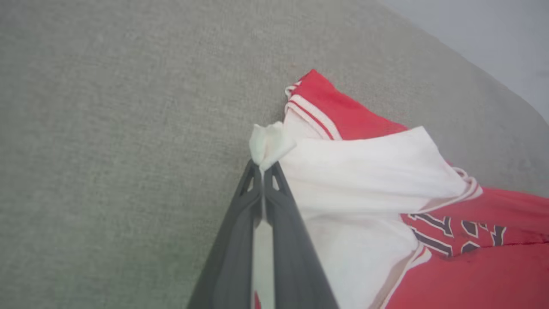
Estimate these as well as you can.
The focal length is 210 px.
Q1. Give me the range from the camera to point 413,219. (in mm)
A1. ~189 mm

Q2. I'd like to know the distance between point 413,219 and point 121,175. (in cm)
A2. ~23.5 cm

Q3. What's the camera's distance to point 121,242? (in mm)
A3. ~118 mm

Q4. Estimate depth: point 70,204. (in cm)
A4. ~11.5 cm

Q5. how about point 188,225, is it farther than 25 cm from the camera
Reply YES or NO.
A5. NO

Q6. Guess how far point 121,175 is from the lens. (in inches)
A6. ~5.0 in

